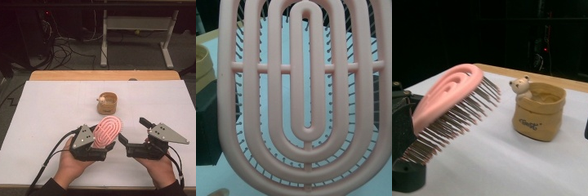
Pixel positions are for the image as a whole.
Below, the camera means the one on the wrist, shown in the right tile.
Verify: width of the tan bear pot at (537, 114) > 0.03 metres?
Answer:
Yes.
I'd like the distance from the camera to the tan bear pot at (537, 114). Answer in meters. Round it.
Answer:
About 0.27 metres.
